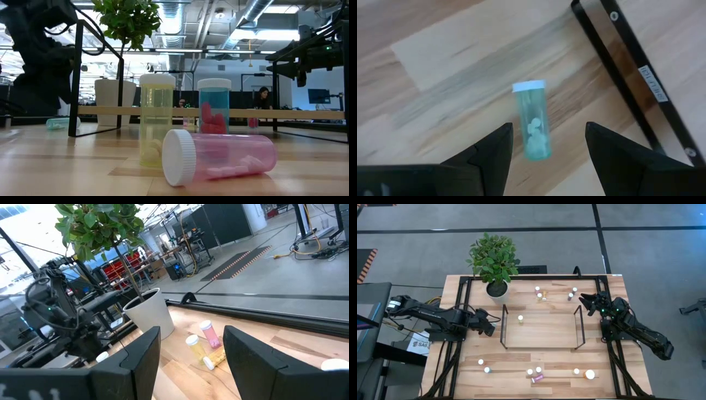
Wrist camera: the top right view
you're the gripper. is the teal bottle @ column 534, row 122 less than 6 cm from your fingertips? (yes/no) Yes.
